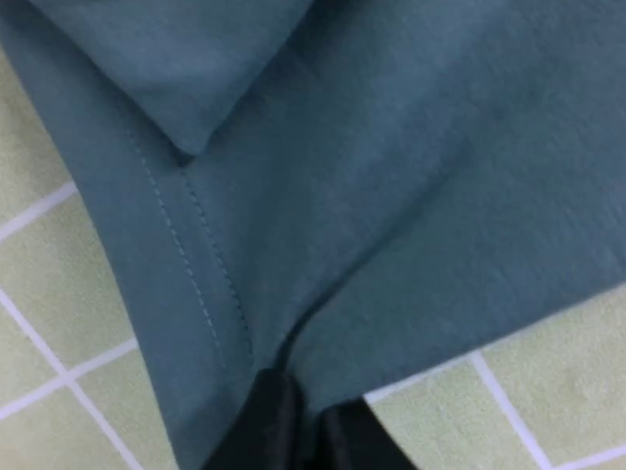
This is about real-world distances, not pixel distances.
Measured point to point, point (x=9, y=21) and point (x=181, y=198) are 5 cm apart.
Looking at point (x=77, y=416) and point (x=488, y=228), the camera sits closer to point (x=488, y=228).
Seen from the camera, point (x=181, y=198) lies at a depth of 15 cm.
